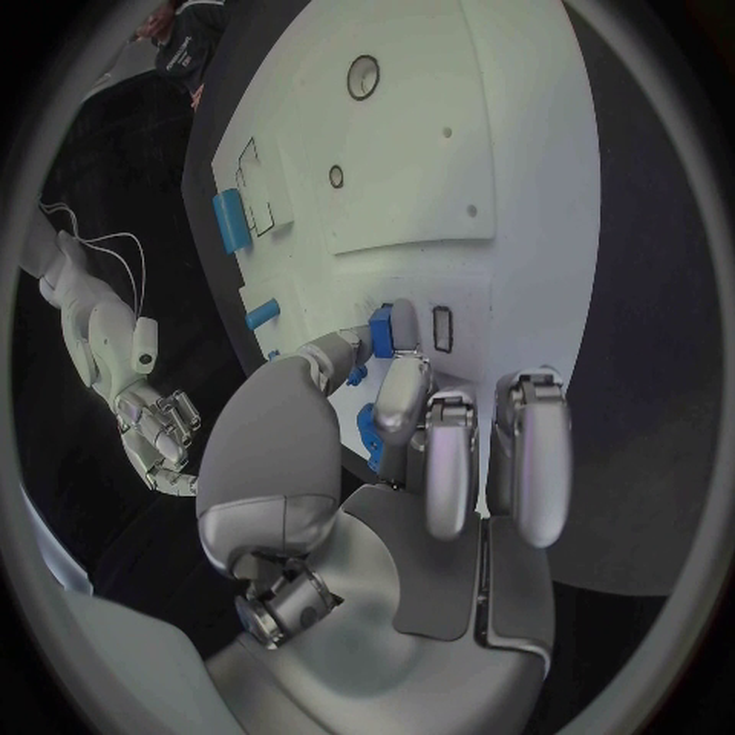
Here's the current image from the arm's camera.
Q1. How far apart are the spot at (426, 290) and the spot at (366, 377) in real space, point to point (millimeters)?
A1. 102 millimeters.

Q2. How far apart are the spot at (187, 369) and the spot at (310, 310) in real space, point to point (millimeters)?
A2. 937 millimeters.

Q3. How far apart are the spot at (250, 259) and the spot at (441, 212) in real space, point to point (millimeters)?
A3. 256 millimeters.

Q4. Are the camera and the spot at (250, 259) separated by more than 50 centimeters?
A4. No.

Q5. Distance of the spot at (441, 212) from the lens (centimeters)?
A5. 9.0 centimeters.

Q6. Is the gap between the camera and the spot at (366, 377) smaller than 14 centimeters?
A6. No.

